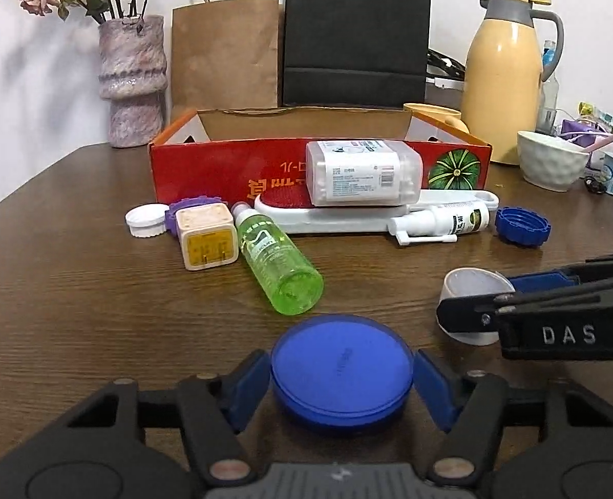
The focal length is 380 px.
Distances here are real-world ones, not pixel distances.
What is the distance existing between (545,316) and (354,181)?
0.181 meters

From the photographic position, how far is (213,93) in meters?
0.638

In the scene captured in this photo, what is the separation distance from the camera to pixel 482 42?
509 mm

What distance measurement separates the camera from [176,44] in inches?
24.16

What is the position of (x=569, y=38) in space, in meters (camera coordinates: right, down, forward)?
(0.621, -0.527, 0.658)

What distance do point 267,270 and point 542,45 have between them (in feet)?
2.859

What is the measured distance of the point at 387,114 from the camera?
1.760ft

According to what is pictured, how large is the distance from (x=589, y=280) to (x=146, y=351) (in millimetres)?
259

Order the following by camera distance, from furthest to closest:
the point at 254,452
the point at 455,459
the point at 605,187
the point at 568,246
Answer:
1. the point at 605,187
2. the point at 568,246
3. the point at 254,452
4. the point at 455,459

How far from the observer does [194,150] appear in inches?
12.14

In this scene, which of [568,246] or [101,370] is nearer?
[101,370]

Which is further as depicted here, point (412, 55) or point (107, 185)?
point (412, 55)

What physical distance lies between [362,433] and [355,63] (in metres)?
0.604

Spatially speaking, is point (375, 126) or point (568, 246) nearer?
point (568, 246)

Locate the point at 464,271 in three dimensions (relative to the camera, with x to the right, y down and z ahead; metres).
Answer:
(0.094, 0.013, 0.214)

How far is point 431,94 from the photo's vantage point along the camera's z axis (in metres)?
0.630

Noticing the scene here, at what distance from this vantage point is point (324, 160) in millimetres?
266

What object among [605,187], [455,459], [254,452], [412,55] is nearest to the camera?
[455,459]

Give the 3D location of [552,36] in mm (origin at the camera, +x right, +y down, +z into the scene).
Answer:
(566, -517, 661)

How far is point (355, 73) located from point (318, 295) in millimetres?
512

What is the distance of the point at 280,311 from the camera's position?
0.705ft

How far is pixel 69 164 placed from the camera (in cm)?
55.2

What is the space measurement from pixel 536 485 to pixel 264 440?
120 millimetres
